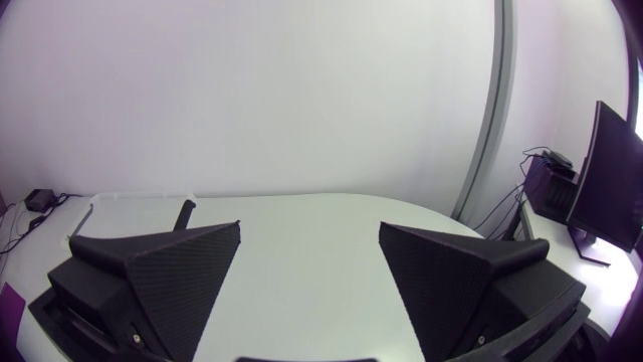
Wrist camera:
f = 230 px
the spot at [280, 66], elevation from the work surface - 0.389 meters.
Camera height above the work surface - 0.408 meters.
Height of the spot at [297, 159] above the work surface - 0.122 meters.
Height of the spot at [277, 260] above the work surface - 0.000 meters.
